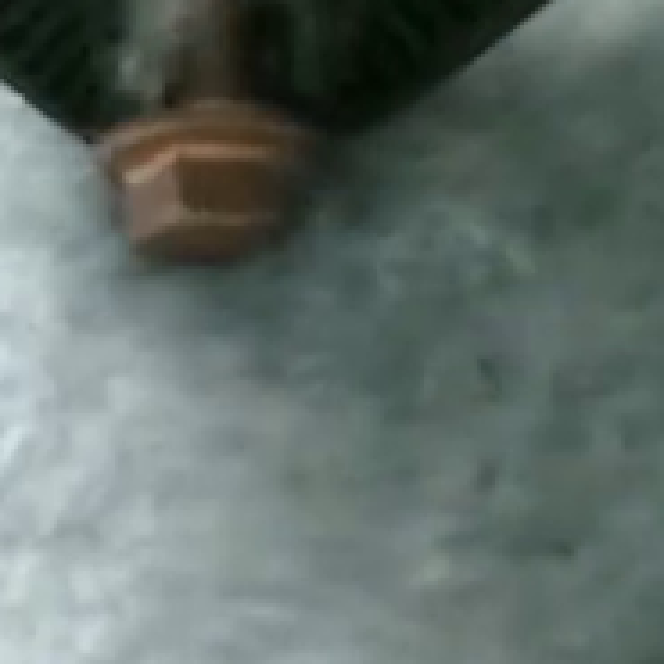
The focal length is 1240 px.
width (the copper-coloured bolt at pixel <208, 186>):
2cm
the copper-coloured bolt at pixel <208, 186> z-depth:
11cm
